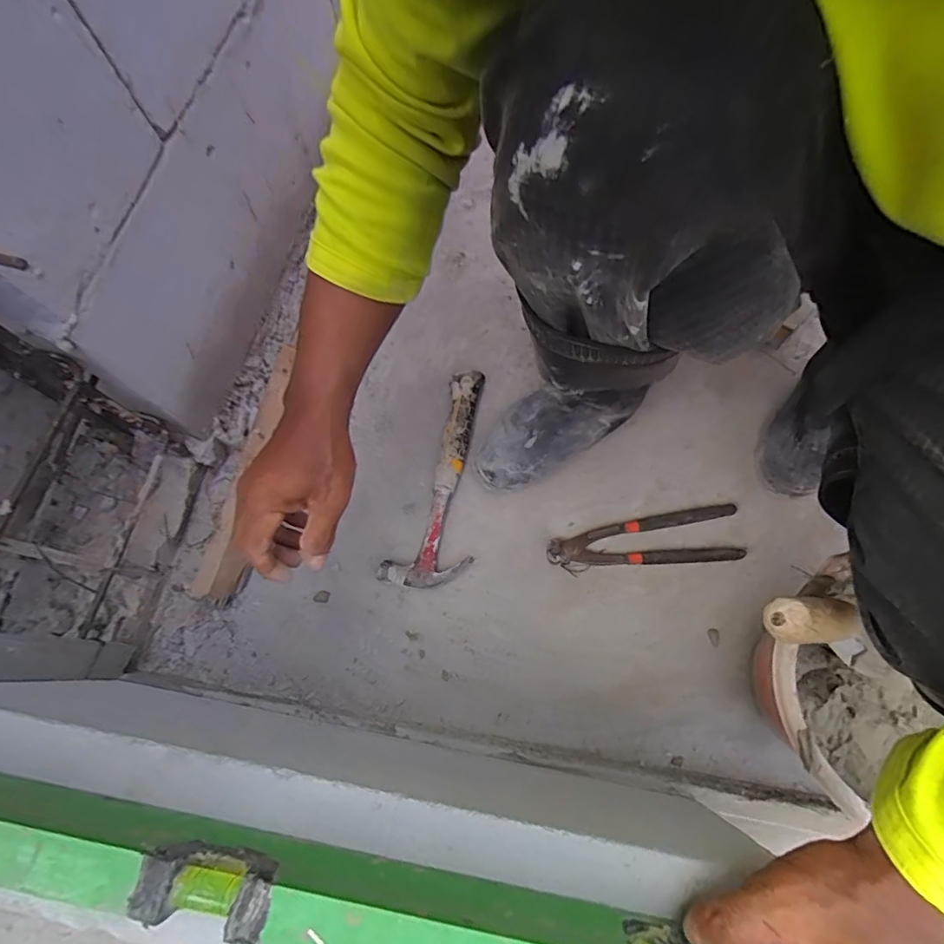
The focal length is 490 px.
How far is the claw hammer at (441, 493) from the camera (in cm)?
58.0
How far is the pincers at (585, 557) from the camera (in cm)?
56.2
